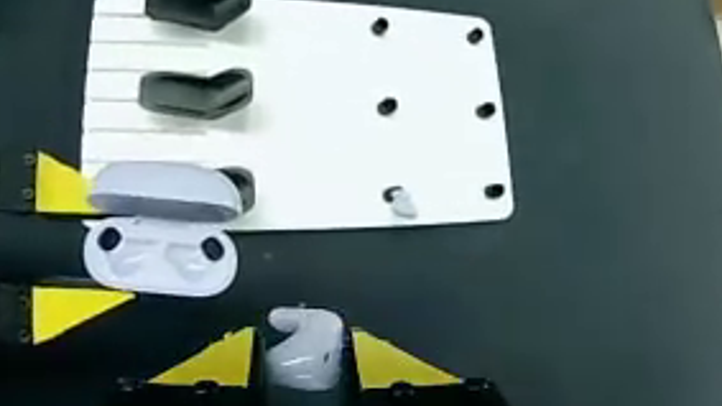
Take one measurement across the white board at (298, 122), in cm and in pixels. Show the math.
Actual size ~ 15.8 cm
Opposite edges: (294, 228), (304, 1)
Apparent size = sqrt((304 - 294)**2 + (228 - 1)**2) = 227 px
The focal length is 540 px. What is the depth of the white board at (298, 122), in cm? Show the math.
Distance from the camera = focal length * actual size / apparent size = 540 * 15.8 / 227 = 37.6 cm
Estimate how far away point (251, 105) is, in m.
0.350
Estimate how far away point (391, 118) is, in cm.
37.2
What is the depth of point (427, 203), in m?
0.364
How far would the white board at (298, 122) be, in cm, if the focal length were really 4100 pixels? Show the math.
Distance from the camera = focal length * actual size / apparent size = 4100 * 15.8 / 227 = 285.4 cm
